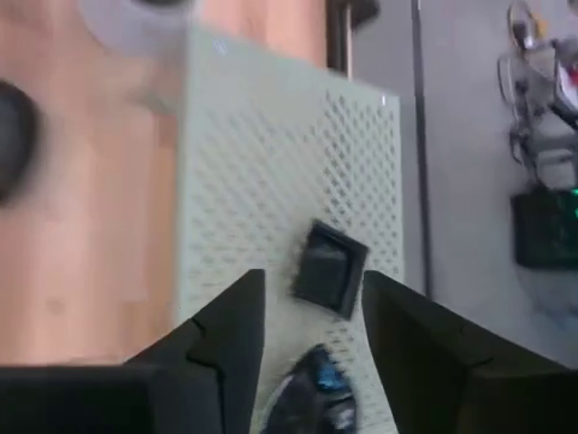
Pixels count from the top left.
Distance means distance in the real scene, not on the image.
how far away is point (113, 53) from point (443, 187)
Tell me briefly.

The distance is about 1892 millimetres.

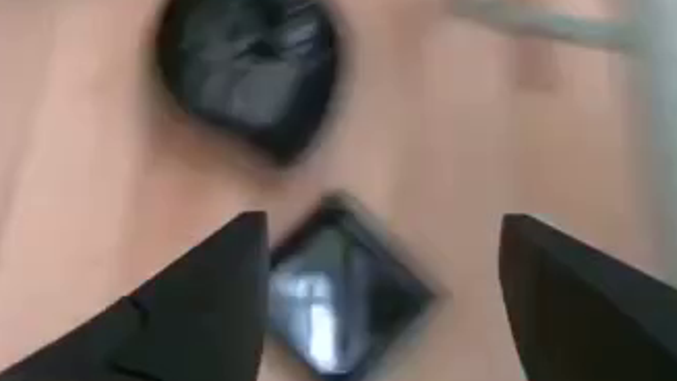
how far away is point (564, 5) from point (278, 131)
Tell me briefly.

The distance is about 200 millimetres.

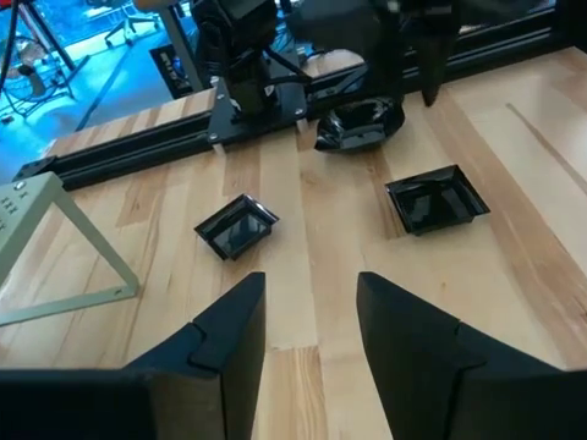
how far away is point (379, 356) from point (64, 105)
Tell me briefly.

The distance is about 4029 millimetres.

